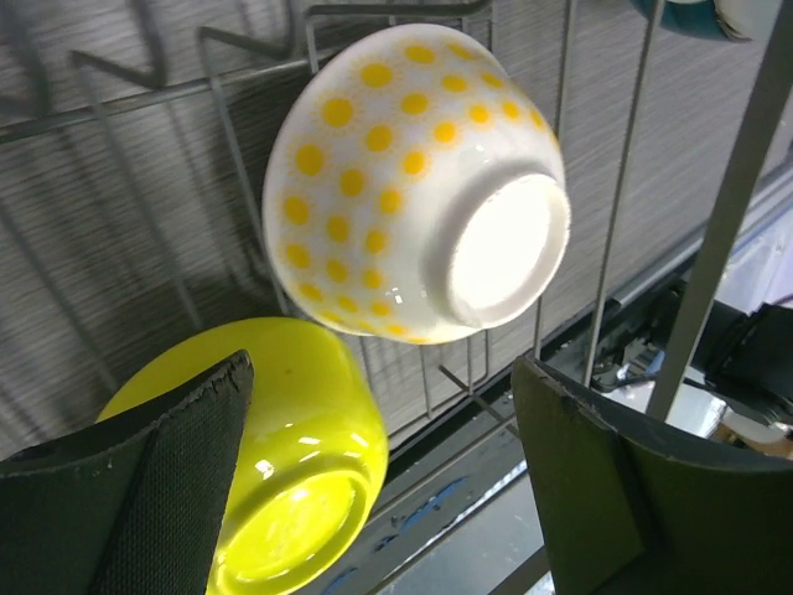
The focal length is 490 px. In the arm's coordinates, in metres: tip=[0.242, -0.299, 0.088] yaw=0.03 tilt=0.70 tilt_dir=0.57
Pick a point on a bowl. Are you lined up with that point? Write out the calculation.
Bowl: pixel (416, 210)
Spot straight below the gripper: (340, 319)
Offset right in the image ≈ 0.013 m
Offset up in the image ≈ 0.044 m
Image right, in the arm's axes = (cos(yaw), sin(yaw)) = (cos(0.03), sin(0.03)) = (1.000, 0.030)
Image up, in the arm's axes = (-sin(yaw), cos(yaw)) = (-0.030, 1.000)
Move = offset right * image right + offset up * image up = 0.013 * (1.000, 0.030) + 0.044 * (-0.030, 1.000) = (0.012, 0.044) m
Target = tip + move = (0.242, -0.299) + (0.012, 0.044) = (0.254, -0.255) m
Length of the move = sqrt(0.012^2 + 0.044^2) = 0.046 m
Lined up (within 0.02 m)? 0.046 >= 0.02, so no
